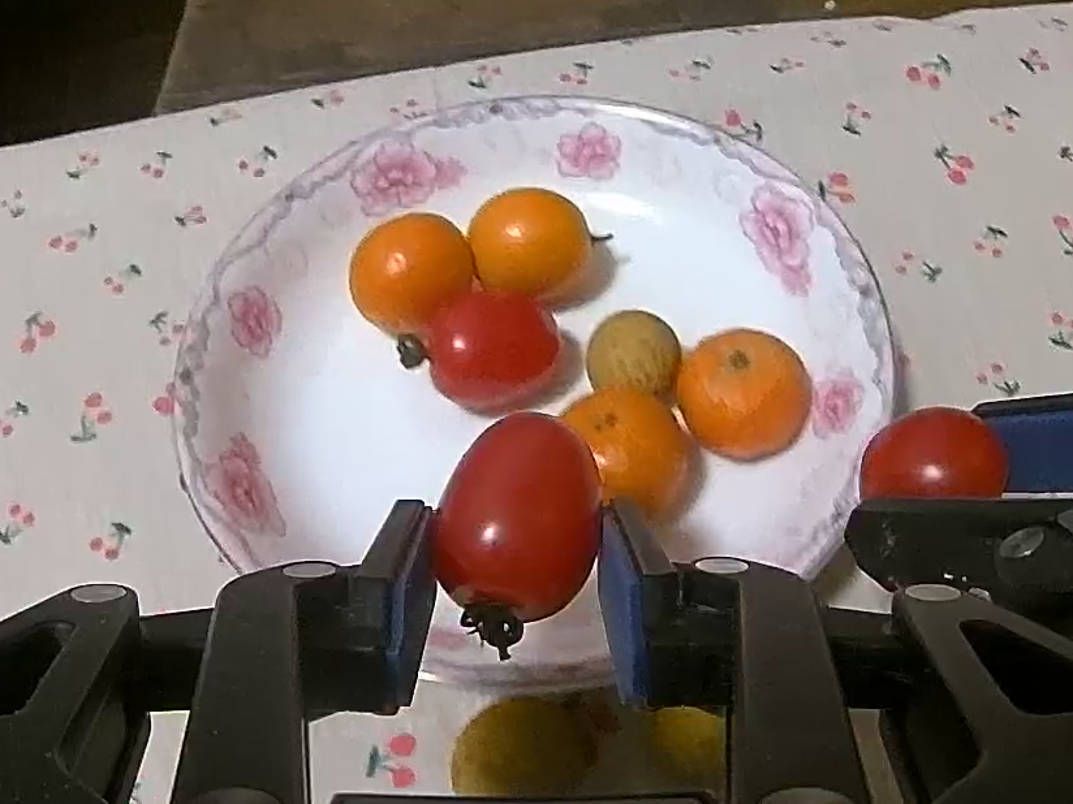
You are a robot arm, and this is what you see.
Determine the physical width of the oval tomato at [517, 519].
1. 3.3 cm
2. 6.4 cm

1. 3.3 cm

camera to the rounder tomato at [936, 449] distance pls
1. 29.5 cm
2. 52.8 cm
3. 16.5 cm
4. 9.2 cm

3. 16.5 cm

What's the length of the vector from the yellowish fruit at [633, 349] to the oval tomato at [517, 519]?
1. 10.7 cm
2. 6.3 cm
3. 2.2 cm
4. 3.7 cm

1. 10.7 cm

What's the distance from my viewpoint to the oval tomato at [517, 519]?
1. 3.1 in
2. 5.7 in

2. 5.7 in

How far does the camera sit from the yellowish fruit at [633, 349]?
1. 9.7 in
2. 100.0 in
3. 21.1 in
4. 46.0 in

1. 9.7 in

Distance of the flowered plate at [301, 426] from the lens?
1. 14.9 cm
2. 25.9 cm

2. 25.9 cm

